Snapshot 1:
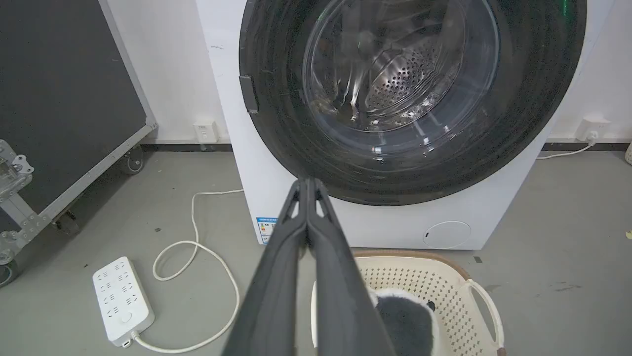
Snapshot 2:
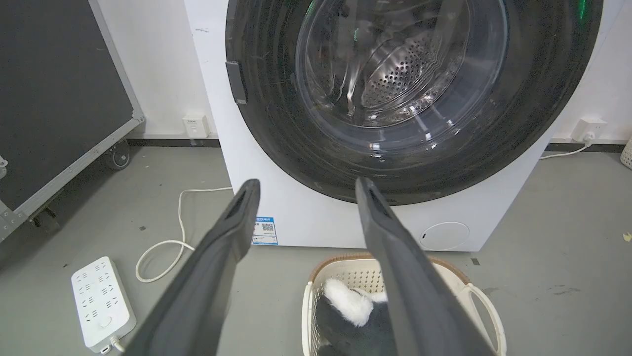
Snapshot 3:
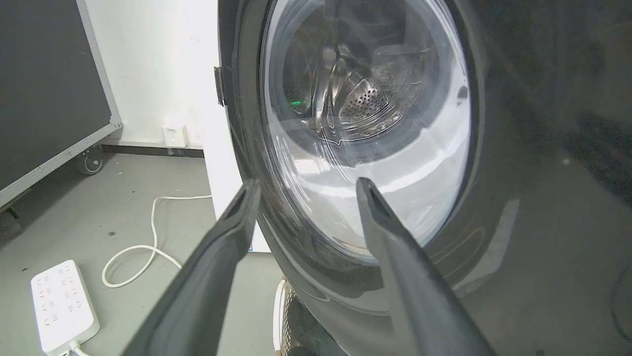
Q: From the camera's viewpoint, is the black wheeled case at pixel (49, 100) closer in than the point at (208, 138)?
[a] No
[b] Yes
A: [a] No
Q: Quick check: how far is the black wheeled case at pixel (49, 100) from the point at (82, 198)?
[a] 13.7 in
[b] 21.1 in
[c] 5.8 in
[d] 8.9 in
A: [a] 13.7 in
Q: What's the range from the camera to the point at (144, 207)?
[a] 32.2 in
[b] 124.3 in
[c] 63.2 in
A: [a] 32.2 in
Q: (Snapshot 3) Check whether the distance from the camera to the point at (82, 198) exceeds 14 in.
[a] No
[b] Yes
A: [b] Yes
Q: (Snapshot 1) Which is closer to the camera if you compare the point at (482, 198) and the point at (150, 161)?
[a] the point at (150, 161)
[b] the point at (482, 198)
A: [b] the point at (482, 198)
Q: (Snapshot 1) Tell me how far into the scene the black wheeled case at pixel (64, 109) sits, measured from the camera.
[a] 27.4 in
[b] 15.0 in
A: [a] 27.4 in
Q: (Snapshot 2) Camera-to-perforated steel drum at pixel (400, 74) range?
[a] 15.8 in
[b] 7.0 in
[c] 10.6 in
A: [a] 15.8 in
